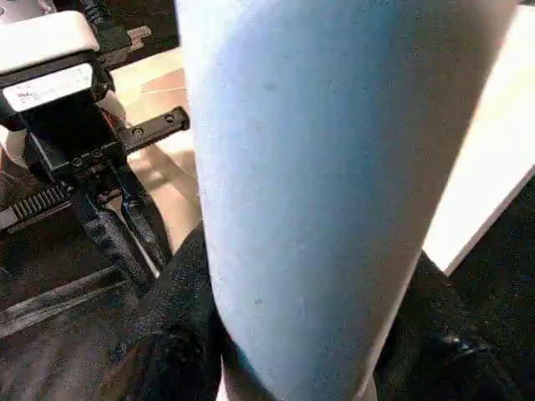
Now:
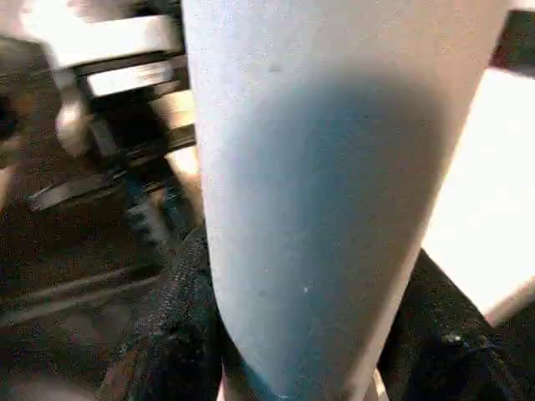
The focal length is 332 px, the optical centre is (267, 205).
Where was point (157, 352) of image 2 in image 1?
on the gripper
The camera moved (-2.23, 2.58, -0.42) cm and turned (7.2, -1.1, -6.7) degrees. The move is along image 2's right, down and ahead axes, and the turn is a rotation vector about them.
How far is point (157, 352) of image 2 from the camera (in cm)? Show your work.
Same point in image 1: it moves with the camera, so can't triangulate
Depth by eye ≈ 5.7 cm
